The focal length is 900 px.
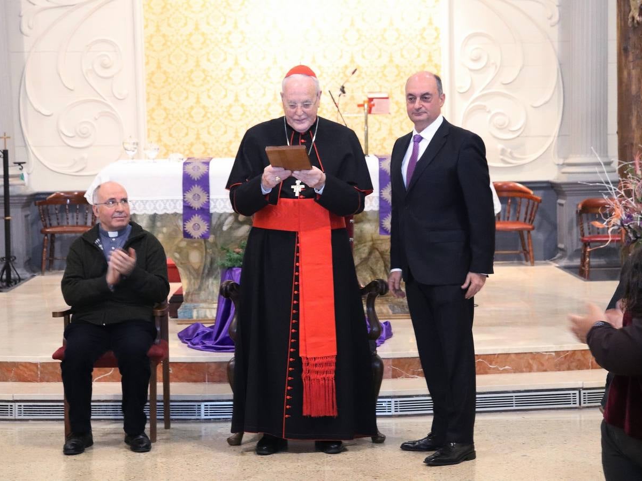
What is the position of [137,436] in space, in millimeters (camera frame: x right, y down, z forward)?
(-934, 1000, 4581)

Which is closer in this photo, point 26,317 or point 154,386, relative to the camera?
point 154,386

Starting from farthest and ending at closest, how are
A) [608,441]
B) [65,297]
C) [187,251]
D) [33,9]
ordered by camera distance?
1. [33,9]
2. [187,251]
3. [65,297]
4. [608,441]

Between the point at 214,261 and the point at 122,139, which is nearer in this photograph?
the point at 214,261

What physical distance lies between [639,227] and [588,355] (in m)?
1.21

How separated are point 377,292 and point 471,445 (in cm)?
91

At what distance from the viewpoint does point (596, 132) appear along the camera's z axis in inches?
373

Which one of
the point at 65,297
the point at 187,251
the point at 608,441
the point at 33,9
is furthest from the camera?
the point at 33,9

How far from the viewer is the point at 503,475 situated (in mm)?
4161

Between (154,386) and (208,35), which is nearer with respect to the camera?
(154,386)

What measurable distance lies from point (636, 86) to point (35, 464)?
531cm

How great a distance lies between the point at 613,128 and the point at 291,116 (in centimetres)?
627

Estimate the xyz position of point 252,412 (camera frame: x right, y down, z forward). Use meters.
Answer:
(-0.33, 0.84, 4.40)

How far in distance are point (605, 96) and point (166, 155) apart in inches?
185

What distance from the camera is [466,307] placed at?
4.22 meters

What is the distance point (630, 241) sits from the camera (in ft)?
17.2

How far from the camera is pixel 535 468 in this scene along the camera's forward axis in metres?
4.26

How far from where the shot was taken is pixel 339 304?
14.7 ft

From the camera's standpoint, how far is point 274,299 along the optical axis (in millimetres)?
4442

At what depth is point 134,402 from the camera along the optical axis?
454 cm

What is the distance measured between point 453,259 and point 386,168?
255cm

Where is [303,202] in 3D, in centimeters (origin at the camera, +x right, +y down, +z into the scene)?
(-9, -19, 439)

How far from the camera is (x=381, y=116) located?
9.78m
